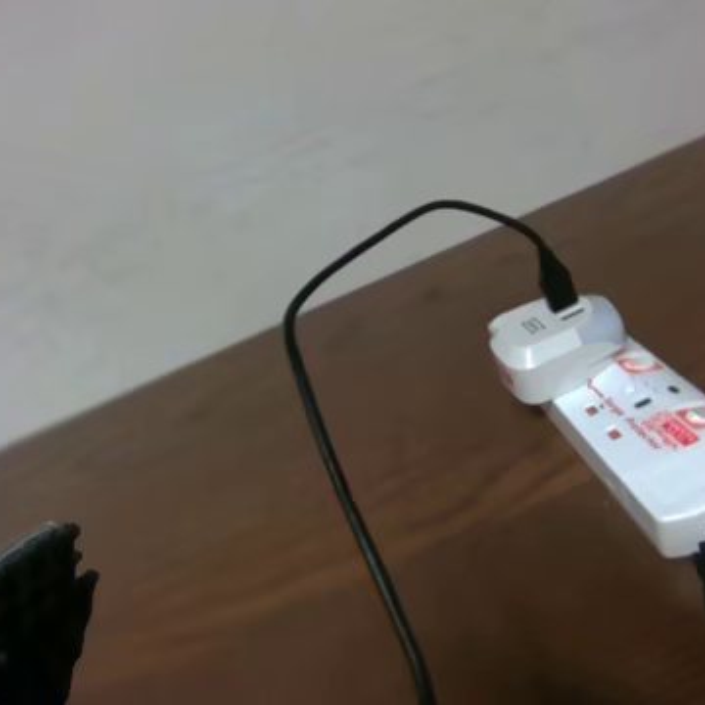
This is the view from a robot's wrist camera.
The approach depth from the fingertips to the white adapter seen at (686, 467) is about 16.0 centimetres.
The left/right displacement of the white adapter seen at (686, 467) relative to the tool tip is 13.4 centimetres right.
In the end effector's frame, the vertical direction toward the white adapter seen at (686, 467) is down.
